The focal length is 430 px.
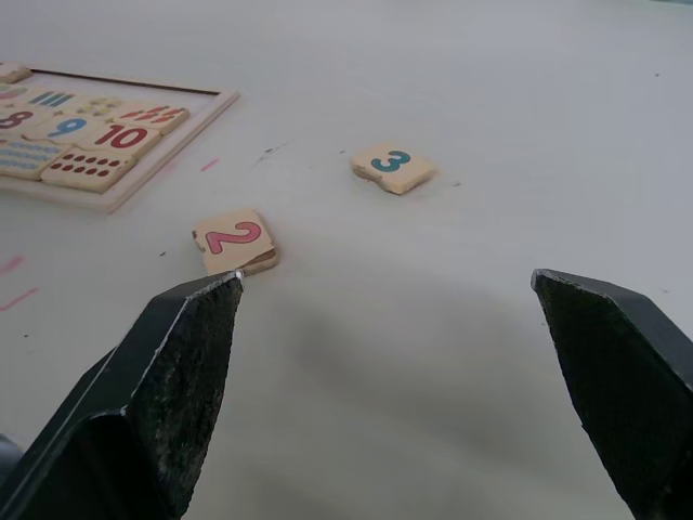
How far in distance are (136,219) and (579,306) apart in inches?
6.86

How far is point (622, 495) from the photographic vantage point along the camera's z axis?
70mm

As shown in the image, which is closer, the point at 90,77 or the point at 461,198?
the point at 461,198

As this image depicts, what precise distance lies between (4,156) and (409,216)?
20.8 centimetres

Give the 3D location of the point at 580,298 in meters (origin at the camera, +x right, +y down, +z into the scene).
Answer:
(0.045, 0.008, 0.082)

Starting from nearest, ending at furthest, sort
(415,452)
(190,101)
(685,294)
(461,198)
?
(415,452) → (685,294) → (461,198) → (190,101)

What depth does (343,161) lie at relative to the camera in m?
0.216

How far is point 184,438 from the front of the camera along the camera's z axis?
0.067m

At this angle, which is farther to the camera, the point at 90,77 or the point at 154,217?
the point at 90,77

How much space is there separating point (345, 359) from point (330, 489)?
38 millimetres

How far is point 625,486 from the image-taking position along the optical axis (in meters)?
0.069

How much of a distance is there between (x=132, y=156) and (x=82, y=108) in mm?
78

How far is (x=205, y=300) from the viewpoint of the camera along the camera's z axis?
0.080 metres

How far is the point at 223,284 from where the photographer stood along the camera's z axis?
0.091m

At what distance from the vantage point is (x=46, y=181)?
200 mm

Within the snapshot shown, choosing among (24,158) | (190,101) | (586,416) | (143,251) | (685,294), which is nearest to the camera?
(586,416)

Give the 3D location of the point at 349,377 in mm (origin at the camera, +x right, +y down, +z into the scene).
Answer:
(1, 35, 126)

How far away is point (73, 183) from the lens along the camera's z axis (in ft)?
0.646

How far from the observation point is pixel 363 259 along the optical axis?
0.538 ft

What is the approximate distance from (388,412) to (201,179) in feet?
0.481

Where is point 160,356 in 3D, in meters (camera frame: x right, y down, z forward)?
(-0.028, 0.015, 0.062)

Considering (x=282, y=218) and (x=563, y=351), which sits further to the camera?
(x=282, y=218)

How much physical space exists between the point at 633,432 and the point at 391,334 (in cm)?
7.7
